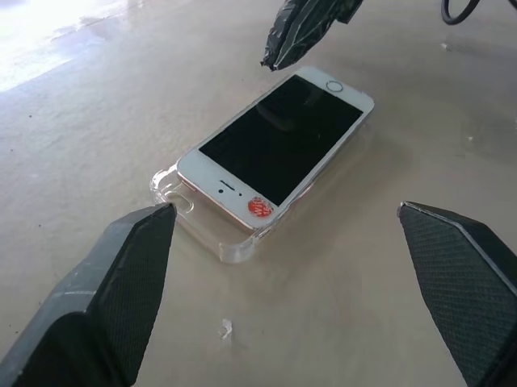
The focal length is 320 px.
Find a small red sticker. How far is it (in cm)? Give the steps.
Location: (259, 207)
Edge pixels: (251, 199), (267, 215)
Size in the image = √((267 - 251)² + (215 - 199)²) = 23 px
Physical size ≈ 1.1 cm
Distance = focal length × physical size / size in the image = 320 × 1.1 / 23 = 15.3 cm
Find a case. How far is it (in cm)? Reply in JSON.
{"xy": [234, 243], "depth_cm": 13.8}
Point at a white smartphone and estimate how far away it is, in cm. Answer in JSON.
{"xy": [259, 161], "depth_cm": 15.9}
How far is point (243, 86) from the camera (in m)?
0.22
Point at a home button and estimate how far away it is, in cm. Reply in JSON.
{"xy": [334, 86], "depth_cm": 19.6}
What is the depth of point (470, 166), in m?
0.18
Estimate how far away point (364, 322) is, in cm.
11.9
